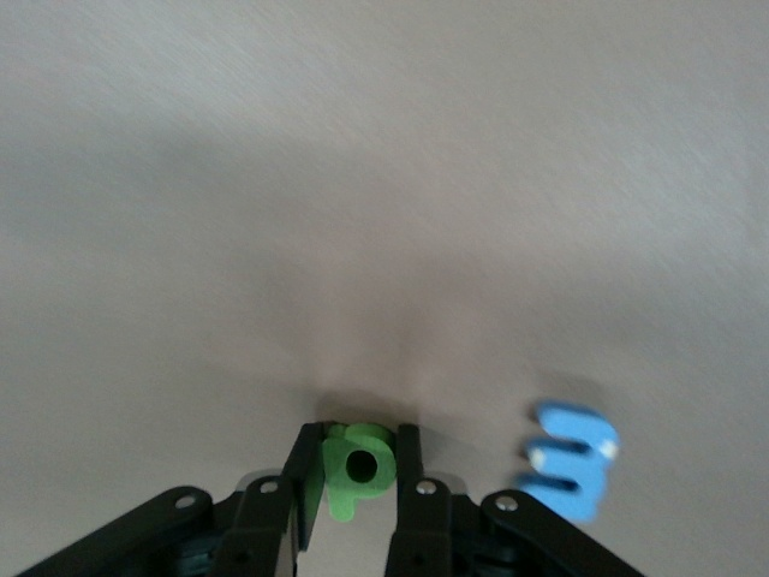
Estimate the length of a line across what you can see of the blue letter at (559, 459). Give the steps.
True size ≈ 2.6 cm
Edge pixels: (524, 449), (607, 473)
Size in the image = √((607 - 524)² + (473 - 449)²) = 86 px
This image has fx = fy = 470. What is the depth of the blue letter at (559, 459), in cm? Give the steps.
Distance = focal length × true size / size in the image = 470 × 2.6 / 86 = 14.2 cm
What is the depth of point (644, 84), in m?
0.13
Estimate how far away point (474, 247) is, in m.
0.14
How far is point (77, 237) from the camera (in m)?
0.15
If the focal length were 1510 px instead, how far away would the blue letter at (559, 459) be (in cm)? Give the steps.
Distance = focal length × true size / size in the image = 1510 × 2.6 / 86 = 45.7 cm
